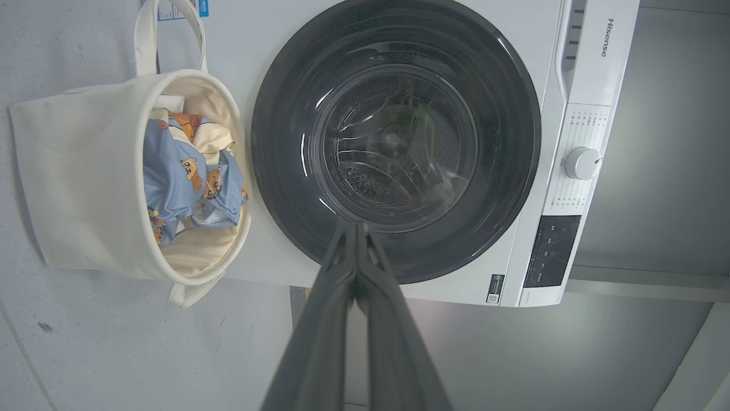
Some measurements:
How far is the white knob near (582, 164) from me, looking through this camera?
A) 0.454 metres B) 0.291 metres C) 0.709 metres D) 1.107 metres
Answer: A) 0.454 metres
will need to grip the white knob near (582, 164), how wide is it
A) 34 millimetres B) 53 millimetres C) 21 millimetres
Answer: B) 53 millimetres
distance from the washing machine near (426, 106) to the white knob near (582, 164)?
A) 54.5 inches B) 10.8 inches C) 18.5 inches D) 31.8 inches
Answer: B) 10.8 inches
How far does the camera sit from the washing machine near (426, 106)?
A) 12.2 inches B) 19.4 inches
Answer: B) 19.4 inches
